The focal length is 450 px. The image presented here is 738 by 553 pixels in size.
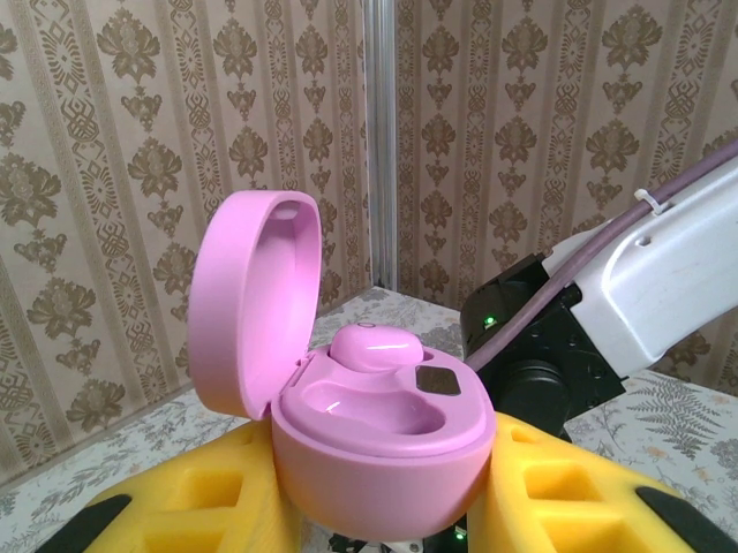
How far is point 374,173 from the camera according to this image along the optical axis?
2.866 ft

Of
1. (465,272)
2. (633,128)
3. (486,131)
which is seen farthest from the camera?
(465,272)

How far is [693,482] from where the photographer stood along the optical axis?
45.5cm

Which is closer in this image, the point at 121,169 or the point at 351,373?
the point at 351,373

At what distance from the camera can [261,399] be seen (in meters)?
0.079

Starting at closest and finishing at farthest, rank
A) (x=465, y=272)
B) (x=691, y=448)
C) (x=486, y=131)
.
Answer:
(x=691, y=448) < (x=486, y=131) < (x=465, y=272)

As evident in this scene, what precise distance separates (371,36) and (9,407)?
0.746 m

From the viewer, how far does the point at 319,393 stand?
0.082 metres

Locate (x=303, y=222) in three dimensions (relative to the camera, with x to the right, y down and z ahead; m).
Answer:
(-0.016, -0.013, 0.106)

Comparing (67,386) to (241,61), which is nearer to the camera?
(67,386)

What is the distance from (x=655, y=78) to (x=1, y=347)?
830 millimetres

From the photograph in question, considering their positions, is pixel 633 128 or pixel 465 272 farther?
pixel 465 272

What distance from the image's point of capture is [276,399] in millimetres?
78

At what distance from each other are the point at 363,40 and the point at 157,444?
70.5 cm

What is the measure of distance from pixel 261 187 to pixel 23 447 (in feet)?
1.447

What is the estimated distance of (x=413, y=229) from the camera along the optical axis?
0.895 meters

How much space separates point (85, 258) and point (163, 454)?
0.243 metres

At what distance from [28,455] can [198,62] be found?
0.514 metres

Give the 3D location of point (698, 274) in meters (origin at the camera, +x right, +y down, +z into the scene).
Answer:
(0.142, -0.001, 0.194)

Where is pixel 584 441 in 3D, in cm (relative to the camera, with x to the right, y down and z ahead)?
(24.2, 18.9, 51.0)

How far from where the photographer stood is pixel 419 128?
80.9 centimetres

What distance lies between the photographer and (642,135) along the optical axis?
0.597 metres

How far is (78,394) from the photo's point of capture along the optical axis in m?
0.544
